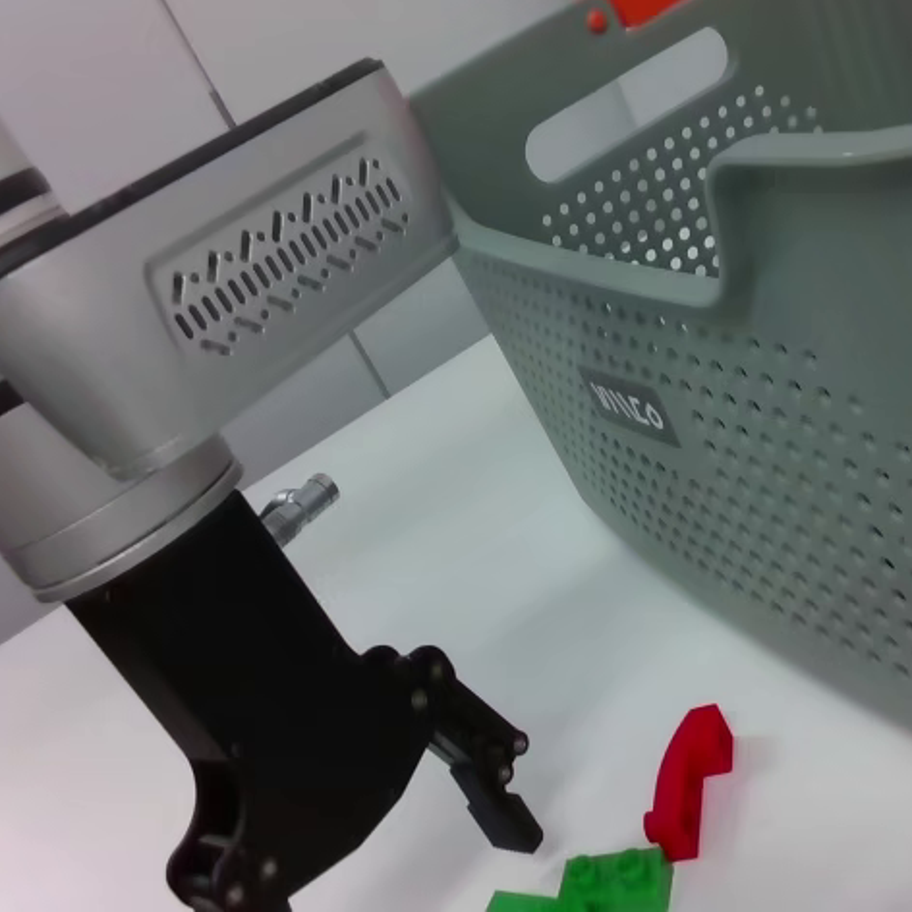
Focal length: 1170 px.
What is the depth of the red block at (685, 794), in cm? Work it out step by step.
Actual size: about 4.7 cm
Opposite edges: (664, 850), (718, 709)
Size in the image = sqrt((718 - 664)^2 + (850 - 709)^2) = 151 px
Depth = focal length * actual size / size in the image = 1170 * 4.7 / 151 = 36.4 cm
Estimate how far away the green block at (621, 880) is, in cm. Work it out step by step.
Actual size: about 3.2 cm
Opposite edges: (563, 880), (671, 880)
Size in the image = 671 - 563 = 108 px
Depth = focal length * actual size / size in the image = 1170 * 3.2 / 108 = 34.7 cm
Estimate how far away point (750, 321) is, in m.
0.28
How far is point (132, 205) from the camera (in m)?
0.25
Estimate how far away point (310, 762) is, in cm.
29.6
